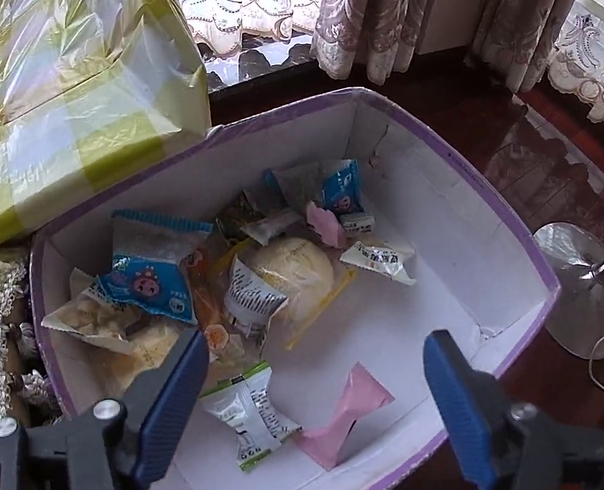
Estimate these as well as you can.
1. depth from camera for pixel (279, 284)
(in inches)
11.6
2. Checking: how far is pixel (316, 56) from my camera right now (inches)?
43.9
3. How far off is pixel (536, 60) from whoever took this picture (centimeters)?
112.2
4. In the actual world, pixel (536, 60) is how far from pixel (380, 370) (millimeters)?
1410
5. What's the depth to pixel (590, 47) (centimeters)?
97.3
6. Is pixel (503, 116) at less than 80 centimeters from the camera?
No
